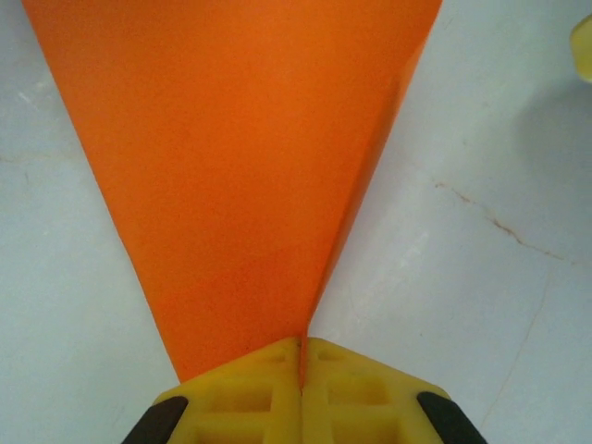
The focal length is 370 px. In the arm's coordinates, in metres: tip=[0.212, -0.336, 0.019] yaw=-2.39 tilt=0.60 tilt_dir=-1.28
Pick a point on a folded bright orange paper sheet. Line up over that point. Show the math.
Folded bright orange paper sheet: at (240, 166)
Going straight down, the gripper lands at: (301, 355)
Gap right in the image ≈ -0.016 m
Gap up in the image ≈ 0.048 m
Image right, in the arm's axes = (cos(yaw), sin(yaw)) = (cos(-2.39), sin(-2.39)) = (-0.731, -0.683)
Image up, in the arm's axes = (-sin(yaw), cos(yaw)) = (0.683, -0.731)
Move = gap right * image right + gap up * image up = -0.016 * (-0.731, -0.683) + 0.048 * (0.683, -0.731) = (0.044, -0.024) m
New position = tip + move = (0.212, -0.336) + (0.044, -0.024) = (0.256, -0.360) m
Length of the move = sqrt(0.044^2 + (-0.024)^2) = 0.050 m
Lined up to begin with (within 0.02 m)? 0.050 >= 0.02, so no
